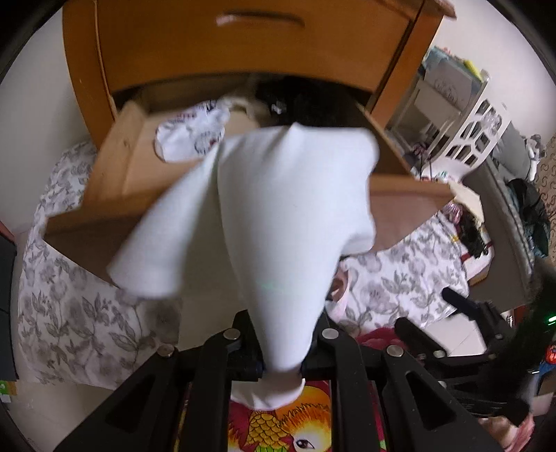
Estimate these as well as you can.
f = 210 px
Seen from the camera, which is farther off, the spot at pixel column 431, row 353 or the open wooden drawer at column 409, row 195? the open wooden drawer at column 409, row 195
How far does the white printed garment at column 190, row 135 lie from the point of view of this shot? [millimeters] 258 millimeters
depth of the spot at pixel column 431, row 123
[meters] 0.759 meters
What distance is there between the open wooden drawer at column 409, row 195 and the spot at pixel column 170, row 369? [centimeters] 19.5 centimeters
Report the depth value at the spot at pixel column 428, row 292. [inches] 16.4 inches
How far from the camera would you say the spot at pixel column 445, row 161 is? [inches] 22.9 inches
